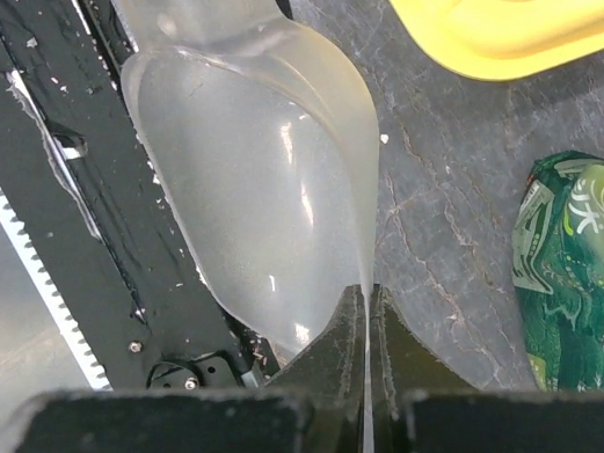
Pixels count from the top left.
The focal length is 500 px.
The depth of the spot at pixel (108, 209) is 415 millimetres.
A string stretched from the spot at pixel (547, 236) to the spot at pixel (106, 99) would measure 332 millimetres.
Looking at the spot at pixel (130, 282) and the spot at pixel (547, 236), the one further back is the spot at pixel (130, 282).
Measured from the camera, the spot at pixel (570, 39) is 274 millimetres away.
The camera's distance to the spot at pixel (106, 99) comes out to 400 millimetres.
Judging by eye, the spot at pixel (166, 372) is 430 millimetres from the camera.
